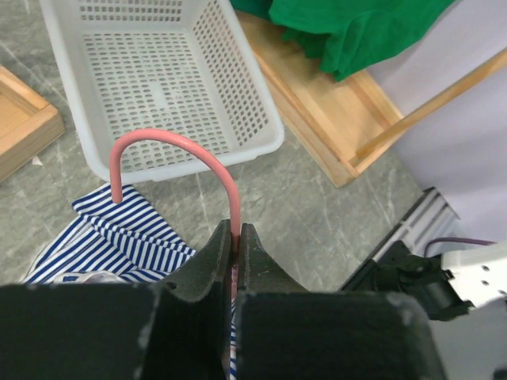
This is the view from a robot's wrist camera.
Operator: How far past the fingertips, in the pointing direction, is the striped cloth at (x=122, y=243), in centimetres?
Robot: Around 12.3 cm to go.
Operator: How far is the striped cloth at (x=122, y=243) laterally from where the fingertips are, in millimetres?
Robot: 167 mm left to line up with the striped cloth at (x=122, y=243).
